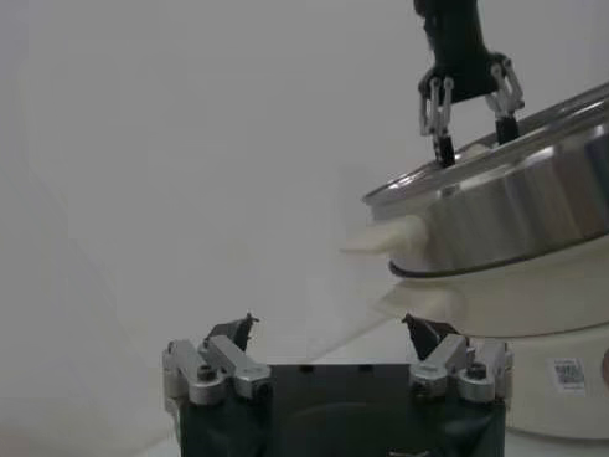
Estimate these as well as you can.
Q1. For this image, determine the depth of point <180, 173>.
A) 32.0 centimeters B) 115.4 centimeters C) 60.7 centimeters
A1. C

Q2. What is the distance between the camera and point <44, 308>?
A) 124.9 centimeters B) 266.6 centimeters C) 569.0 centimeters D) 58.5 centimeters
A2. D

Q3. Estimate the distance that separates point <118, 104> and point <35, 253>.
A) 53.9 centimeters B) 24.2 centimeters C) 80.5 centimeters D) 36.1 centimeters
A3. B

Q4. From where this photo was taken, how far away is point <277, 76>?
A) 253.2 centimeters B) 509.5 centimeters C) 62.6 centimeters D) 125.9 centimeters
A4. C

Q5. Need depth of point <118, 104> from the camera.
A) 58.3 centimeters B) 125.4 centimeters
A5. A

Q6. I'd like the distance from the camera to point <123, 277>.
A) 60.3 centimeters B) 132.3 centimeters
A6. A

